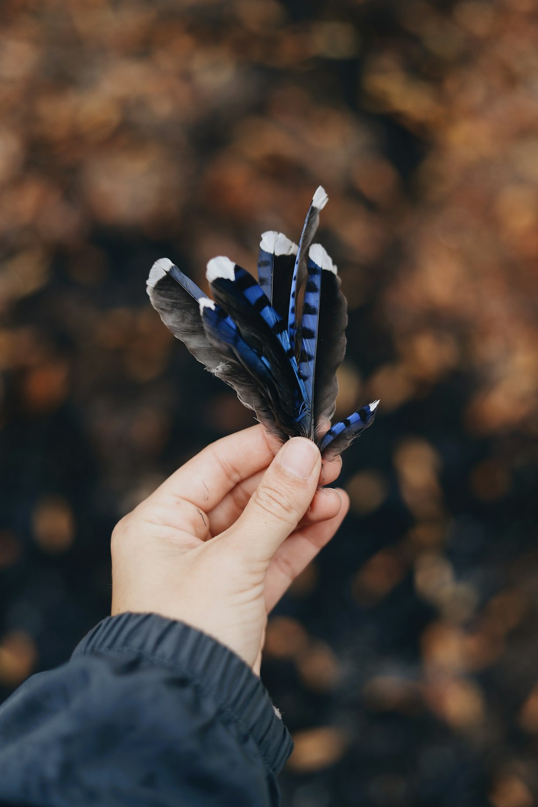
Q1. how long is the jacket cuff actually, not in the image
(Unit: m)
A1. Approx. 0.095 meters.

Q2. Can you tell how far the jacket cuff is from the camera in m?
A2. Approx. 0.269 meters.

